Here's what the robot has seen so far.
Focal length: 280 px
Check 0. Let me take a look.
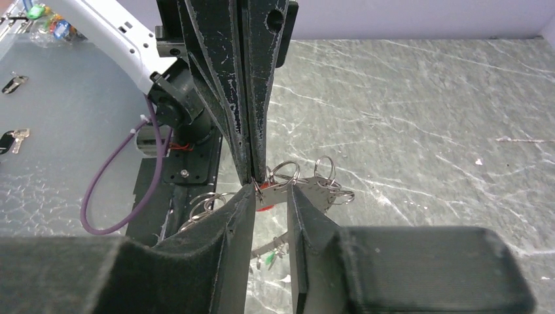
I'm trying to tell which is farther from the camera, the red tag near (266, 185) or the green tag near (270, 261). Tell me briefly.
The green tag, I'd say.

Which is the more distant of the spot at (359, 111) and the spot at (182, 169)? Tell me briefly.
the spot at (359, 111)

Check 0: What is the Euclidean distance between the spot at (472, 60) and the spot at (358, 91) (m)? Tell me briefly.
Around 0.274 m.

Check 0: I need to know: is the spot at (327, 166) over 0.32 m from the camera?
yes

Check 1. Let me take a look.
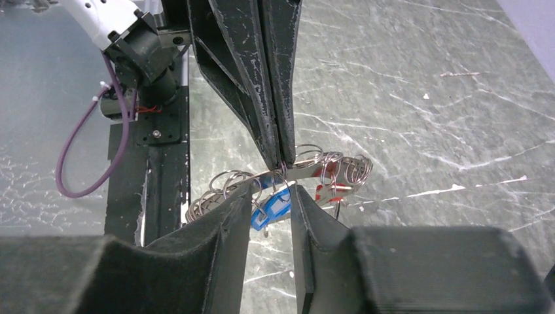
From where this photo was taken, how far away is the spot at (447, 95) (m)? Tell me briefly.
The spot at (447, 95) sits about 0.531 m away.

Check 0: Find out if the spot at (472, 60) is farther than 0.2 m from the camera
yes

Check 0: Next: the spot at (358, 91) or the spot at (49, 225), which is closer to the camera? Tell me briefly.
I'd say the spot at (49, 225).

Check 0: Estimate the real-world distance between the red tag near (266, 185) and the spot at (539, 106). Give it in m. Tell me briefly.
About 0.634 m, straight-line.

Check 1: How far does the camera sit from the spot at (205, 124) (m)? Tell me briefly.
Roughly 0.486 m.

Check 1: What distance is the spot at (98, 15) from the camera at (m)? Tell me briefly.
Its depth is about 0.339 m.

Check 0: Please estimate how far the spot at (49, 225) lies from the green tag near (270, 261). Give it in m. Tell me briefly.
They're about 0.331 m apart.

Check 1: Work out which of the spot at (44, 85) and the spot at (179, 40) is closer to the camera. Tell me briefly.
The spot at (179, 40) is closer to the camera.

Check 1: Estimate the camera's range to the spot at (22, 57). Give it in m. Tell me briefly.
Maybe 0.528 m.

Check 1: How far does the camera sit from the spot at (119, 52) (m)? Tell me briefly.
0.360 m.

